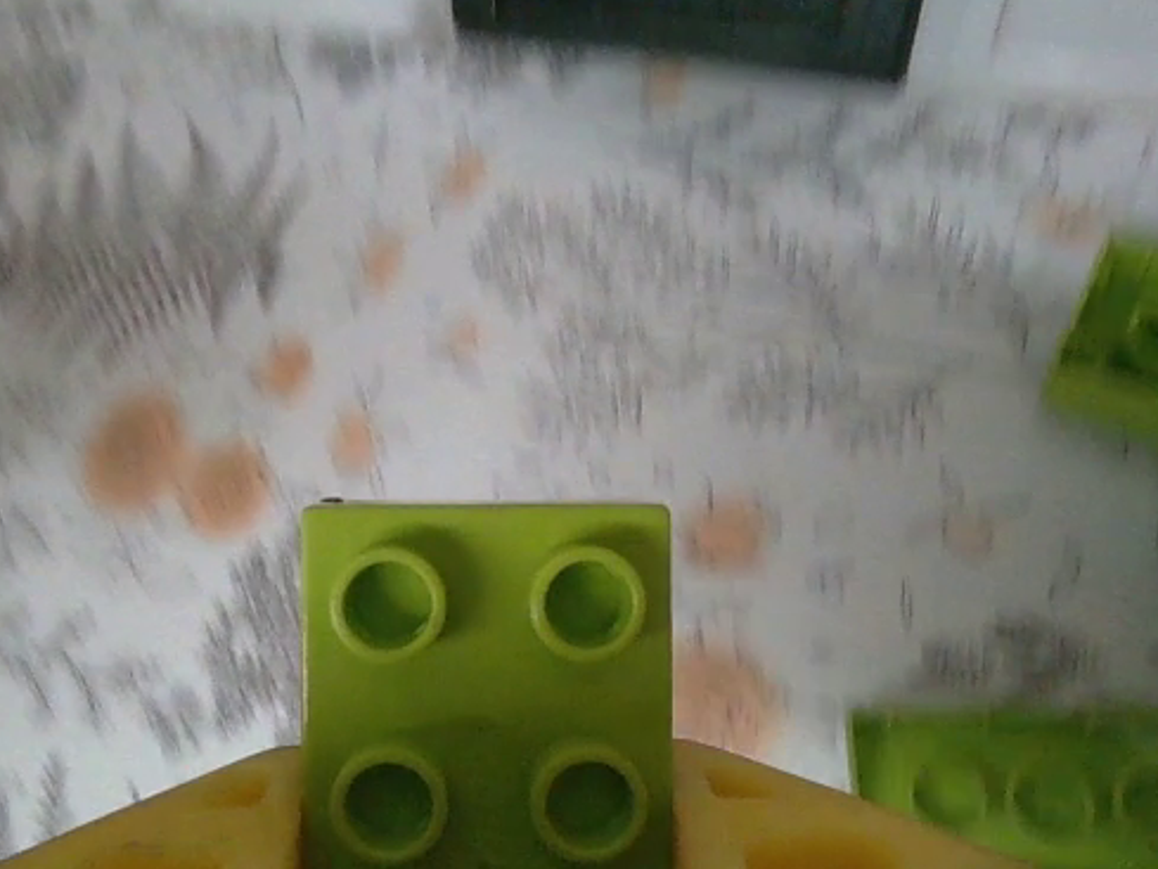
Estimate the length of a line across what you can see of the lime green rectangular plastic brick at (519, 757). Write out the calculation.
Actual span ≈ 3.1 cm
Opposite edges: (304, 757), (671, 757)
Apparent span = 671 - 304 = 367 px
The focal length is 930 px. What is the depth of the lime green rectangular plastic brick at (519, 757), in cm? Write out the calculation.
Distance from the camera = focal length × actual span / apparent span = 930 × 3.1 / 367 = 7.9 cm
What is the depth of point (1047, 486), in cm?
18.6
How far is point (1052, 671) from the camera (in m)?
0.175
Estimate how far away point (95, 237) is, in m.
0.335
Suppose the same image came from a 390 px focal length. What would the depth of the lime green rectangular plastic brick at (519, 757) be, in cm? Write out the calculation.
Distance from the camera = focal length × actual span / apparent span = 390 × 3.1 / 367 = 3.3 cm
